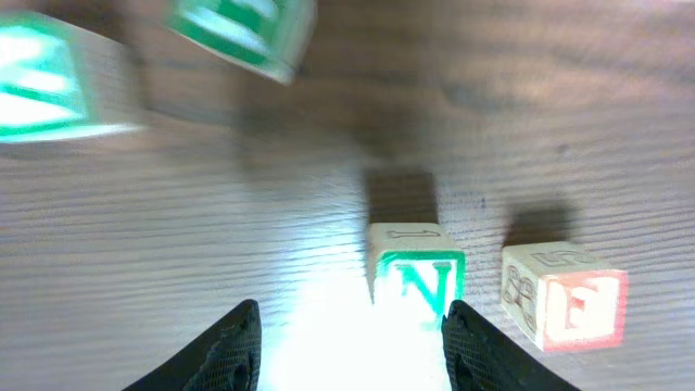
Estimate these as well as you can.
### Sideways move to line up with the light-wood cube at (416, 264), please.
2.3 cm to the right

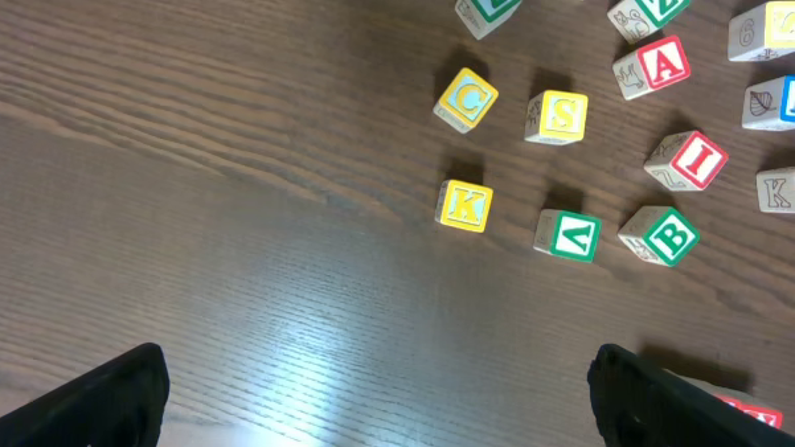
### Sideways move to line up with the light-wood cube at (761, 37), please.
25.7 cm to the right

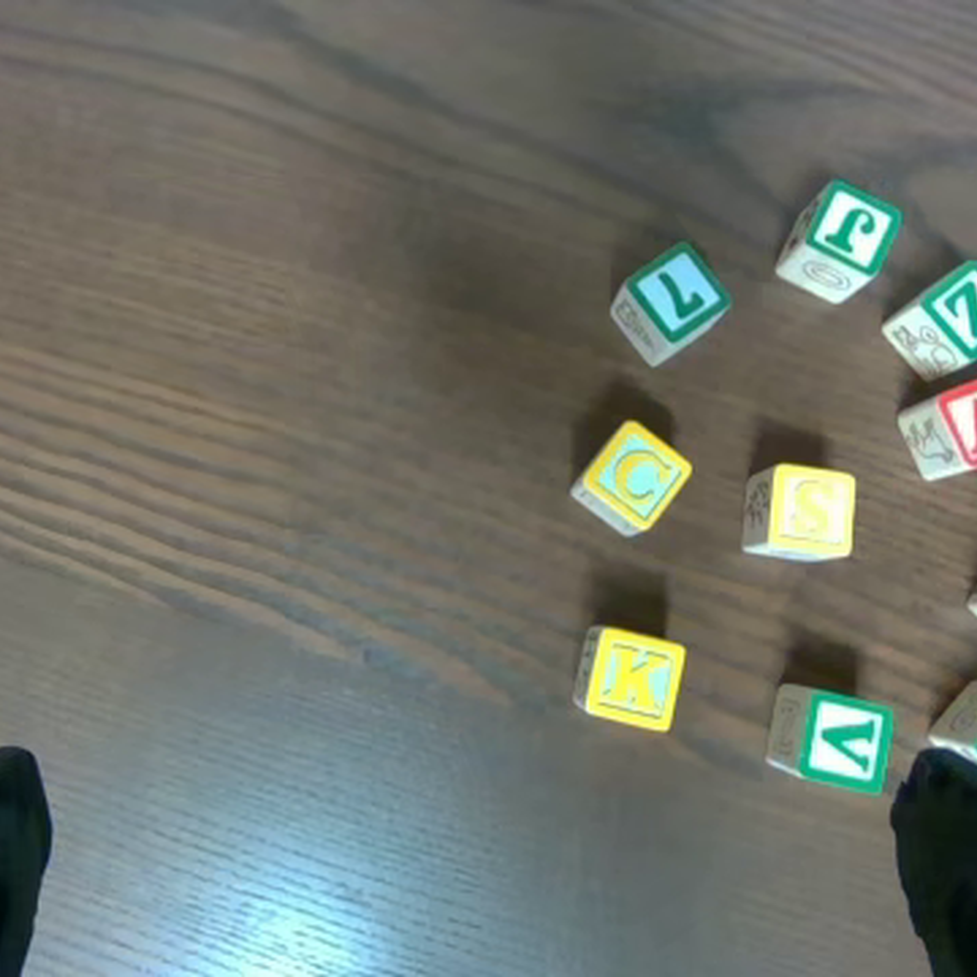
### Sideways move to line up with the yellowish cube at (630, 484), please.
5.9 cm to the right

